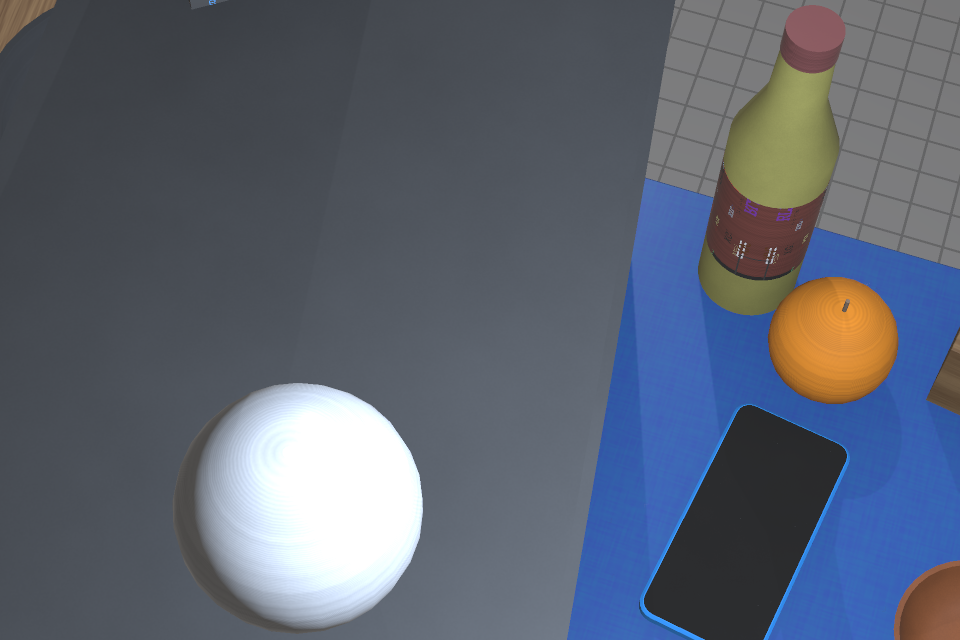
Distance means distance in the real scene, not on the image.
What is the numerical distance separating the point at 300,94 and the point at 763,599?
0.463m

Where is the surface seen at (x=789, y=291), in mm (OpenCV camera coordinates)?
(186, -17, 1058)

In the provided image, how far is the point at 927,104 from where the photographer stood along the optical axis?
2.266m

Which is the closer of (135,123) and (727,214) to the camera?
(135,123)

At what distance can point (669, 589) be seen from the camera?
964mm

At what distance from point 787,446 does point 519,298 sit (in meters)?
0.462

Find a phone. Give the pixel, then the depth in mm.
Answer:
[745,529], 982 mm

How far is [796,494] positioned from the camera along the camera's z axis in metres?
0.994

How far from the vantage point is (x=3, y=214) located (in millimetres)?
598

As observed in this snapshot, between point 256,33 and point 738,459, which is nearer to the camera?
point 256,33

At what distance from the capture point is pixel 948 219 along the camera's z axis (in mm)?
2176

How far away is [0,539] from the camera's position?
53.8 cm

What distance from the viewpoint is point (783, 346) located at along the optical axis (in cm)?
99.7

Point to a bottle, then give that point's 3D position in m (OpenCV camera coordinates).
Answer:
(775, 172), at (0.157, -0.079, 0.939)

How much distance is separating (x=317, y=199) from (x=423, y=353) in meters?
0.071

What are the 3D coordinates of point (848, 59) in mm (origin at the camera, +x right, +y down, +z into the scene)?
(481, -340, 2301)

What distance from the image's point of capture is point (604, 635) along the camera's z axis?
95.8 centimetres

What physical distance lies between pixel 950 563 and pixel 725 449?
0.139 metres

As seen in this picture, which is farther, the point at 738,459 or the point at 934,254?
the point at 934,254
